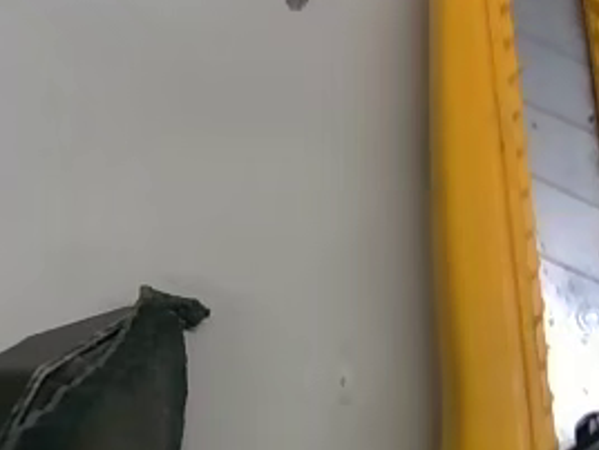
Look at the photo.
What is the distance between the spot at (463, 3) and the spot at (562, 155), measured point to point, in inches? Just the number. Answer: 0.9
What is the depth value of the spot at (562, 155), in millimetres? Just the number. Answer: 94
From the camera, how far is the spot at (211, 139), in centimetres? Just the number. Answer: 10.9
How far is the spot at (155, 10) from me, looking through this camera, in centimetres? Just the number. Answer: 11.8
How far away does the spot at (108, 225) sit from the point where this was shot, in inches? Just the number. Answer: 4.1
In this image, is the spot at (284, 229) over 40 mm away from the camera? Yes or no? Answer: Yes.
